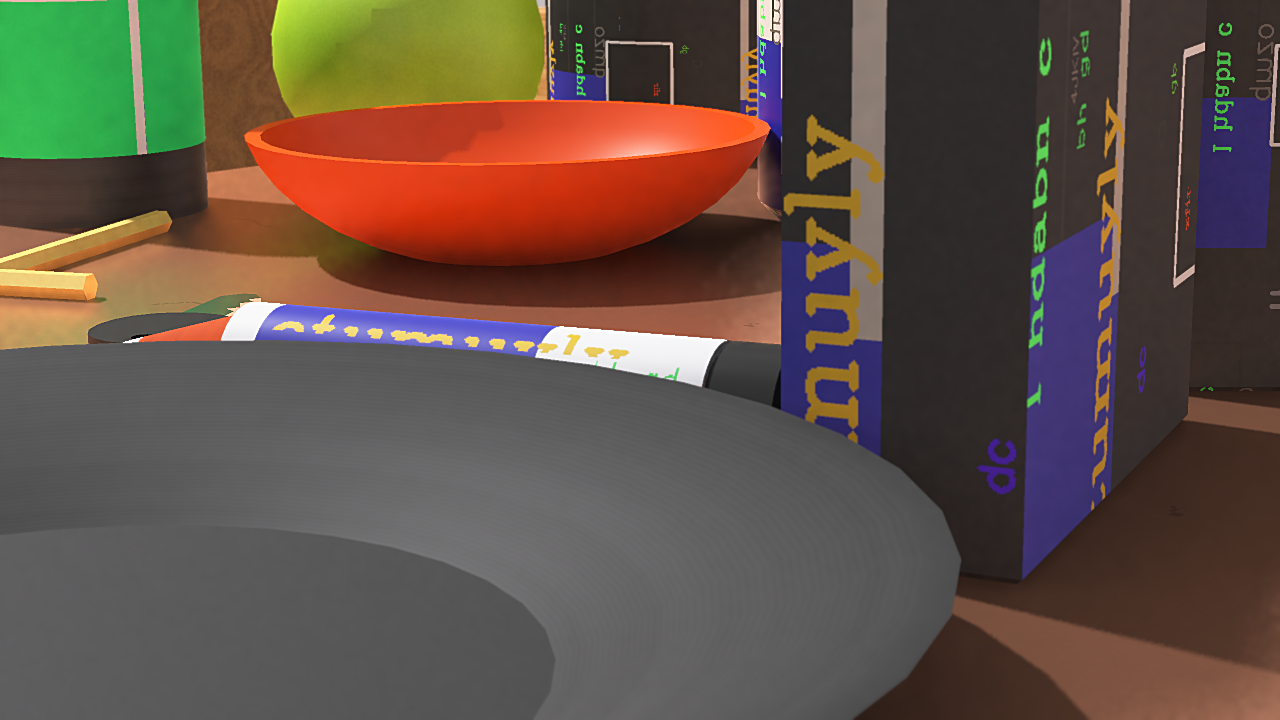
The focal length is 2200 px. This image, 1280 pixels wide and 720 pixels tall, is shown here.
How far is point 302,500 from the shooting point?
0.815ft

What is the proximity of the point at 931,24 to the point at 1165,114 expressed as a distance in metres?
0.06

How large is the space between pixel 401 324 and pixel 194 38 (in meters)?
0.22

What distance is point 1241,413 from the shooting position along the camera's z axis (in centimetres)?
30.7

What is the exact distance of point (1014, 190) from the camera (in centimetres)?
22.7

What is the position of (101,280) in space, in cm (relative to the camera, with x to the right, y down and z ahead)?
(-10.1, -1.5, 41.2)

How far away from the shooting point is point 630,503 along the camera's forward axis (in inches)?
9.03

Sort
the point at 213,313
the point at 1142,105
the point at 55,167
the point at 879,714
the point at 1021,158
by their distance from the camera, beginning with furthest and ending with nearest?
the point at 55,167
the point at 213,313
the point at 1142,105
the point at 1021,158
the point at 879,714

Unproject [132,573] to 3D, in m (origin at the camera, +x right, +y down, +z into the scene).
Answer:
(-0.053, 0.022, 0.231)

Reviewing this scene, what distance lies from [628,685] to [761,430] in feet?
0.18

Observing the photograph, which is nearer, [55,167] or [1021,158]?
[1021,158]

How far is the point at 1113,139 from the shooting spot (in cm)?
25.3

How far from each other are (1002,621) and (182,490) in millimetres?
94

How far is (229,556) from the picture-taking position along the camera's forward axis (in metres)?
0.24

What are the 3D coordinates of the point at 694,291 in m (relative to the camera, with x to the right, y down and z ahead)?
(0.010, -0.012, 0.396)

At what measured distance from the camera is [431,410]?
259mm

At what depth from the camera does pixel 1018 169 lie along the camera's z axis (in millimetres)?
226

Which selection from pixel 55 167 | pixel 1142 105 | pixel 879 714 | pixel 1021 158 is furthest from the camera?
pixel 55 167

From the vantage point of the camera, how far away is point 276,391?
0.875ft

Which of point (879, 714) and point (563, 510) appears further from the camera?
point (563, 510)

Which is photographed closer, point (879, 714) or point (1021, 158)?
point (879, 714)
